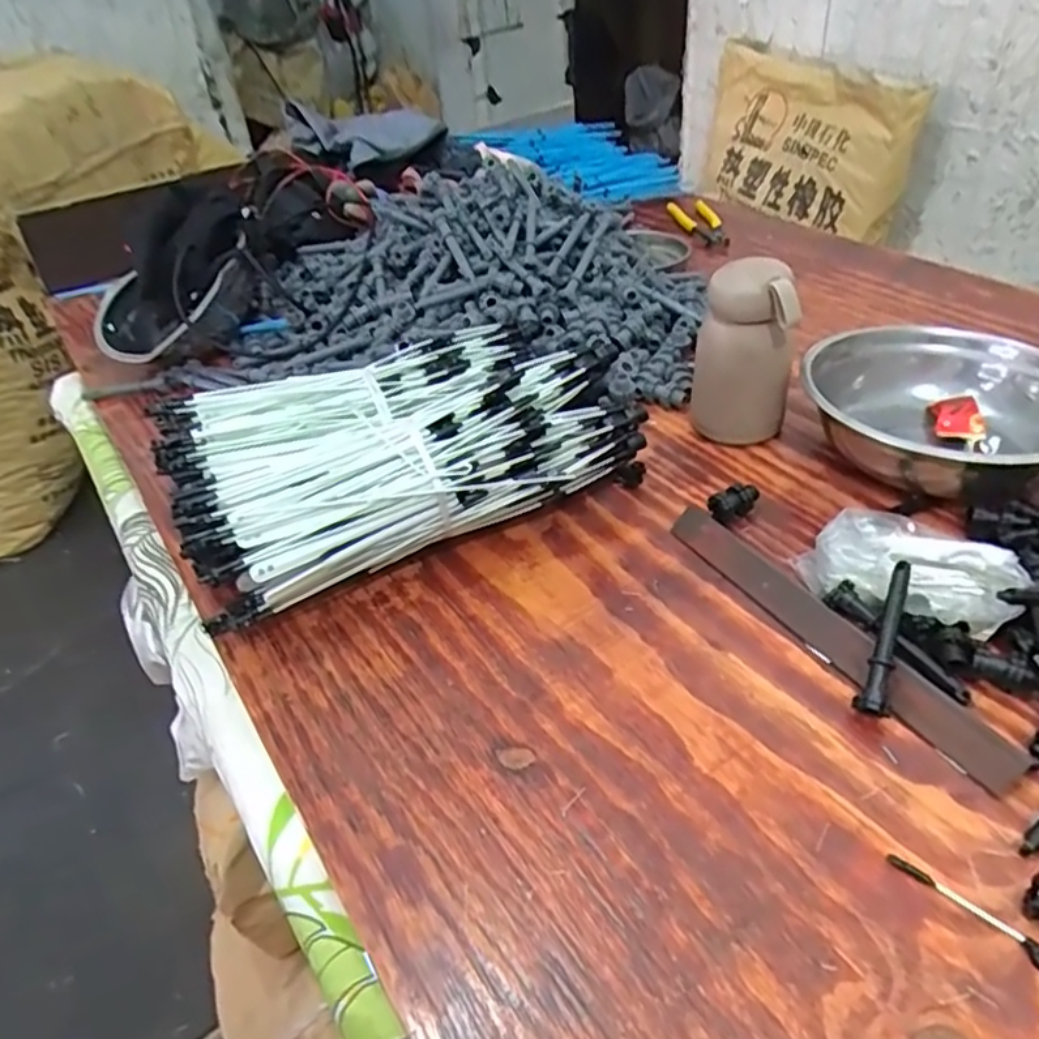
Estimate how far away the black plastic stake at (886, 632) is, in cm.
44.8
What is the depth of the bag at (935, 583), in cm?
49.4
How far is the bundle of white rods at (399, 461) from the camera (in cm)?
59.5
